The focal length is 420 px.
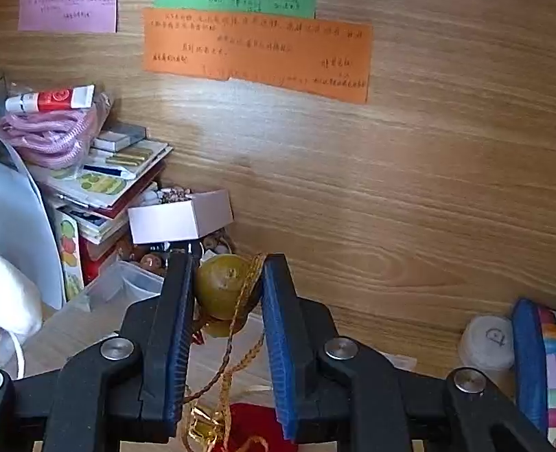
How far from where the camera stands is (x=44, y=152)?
331 millimetres

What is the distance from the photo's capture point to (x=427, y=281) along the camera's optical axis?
392 millimetres

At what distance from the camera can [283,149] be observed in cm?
37.0

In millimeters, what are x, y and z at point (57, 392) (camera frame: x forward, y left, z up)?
(63, 37, -31)

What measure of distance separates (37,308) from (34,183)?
197 millimetres

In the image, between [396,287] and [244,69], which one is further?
[396,287]

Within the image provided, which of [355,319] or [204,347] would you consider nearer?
[204,347]

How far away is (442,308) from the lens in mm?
401

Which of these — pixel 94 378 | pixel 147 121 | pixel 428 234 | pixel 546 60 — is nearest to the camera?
pixel 94 378

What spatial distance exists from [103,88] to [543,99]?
41.3cm

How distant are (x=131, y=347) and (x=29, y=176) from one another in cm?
28.3

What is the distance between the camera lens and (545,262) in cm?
34.3

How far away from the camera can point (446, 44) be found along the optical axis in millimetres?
281

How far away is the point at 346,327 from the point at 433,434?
1.145 ft

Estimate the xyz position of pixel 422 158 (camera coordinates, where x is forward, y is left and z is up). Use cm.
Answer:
(33.6, -12.1, 5.3)

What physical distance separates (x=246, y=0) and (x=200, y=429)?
329 millimetres

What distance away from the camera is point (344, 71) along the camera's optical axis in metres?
0.32

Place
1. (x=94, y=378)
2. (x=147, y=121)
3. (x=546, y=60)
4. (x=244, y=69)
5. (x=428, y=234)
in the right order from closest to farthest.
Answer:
(x=94, y=378) → (x=546, y=60) → (x=244, y=69) → (x=428, y=234) → (x=147, y=121)

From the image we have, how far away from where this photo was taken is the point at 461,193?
34.0 cm

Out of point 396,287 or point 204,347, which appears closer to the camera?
point 204,347

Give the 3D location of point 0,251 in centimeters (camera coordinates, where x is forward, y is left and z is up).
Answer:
(39.2, 29.9, -3.8)

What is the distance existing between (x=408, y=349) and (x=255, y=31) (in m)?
0.32

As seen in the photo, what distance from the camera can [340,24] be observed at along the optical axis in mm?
297
